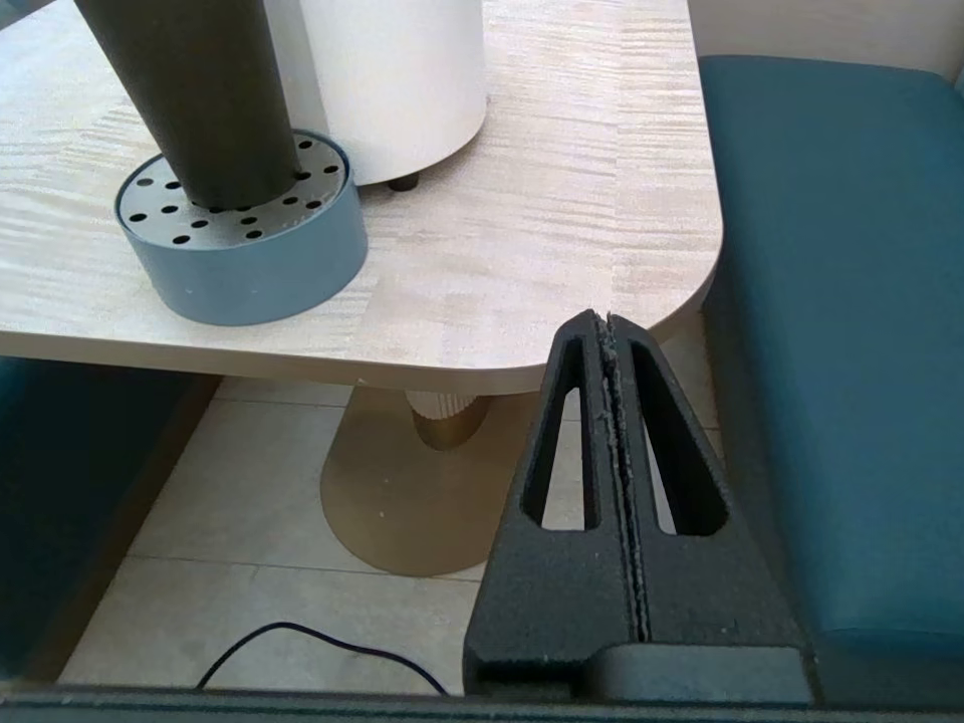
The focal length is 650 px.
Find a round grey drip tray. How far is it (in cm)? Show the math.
Location: (246, 264)
Edge pixels: (136, 252), (360, 212)
Apparent span = sqrt((360 - 136)^2 + (252 - 212)^2) = 228 px
Real span: about 11.2 cm
Depth = focal length * real span / apparent span = 650 * 11.2 / 228 = 31.9 cm
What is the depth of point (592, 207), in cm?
41.7
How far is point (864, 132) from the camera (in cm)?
109.8
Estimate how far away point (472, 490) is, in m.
1.082
